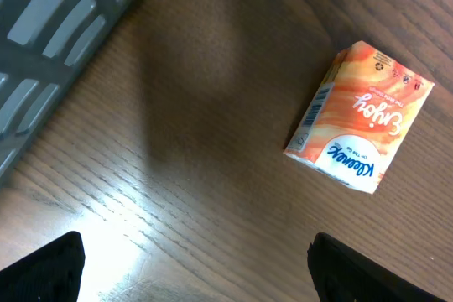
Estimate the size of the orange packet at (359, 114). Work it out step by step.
Real span ≈ 7.5 cm
Opposite edges: (327, 173), (391, 58)
Span in pixels = √((391 − 327)² + (173 − 58)²) = 132 px
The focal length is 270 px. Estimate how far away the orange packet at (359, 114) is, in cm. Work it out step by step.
Distance from the camera = focal length × real span ÷ span in pixels = 270 × 7.5 ÷ 132 = 15.3 cm
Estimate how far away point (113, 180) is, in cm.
17.8
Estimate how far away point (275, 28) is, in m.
0.17
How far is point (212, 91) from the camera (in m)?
0.18
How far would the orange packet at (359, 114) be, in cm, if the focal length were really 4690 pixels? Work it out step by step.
Distance from the camera = focal length × real span ÷ span in pixels = 4690 × 7.5 ÷ 132 = 266.5 cm
